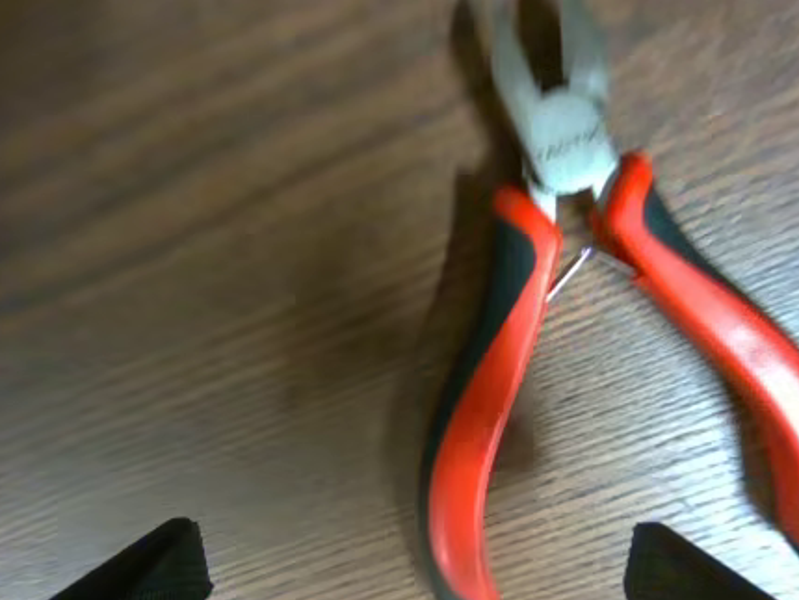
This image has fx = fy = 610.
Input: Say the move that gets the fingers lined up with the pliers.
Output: Move 2.6 cm right and 5.5 cm up.
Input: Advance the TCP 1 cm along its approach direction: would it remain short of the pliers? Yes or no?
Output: yes
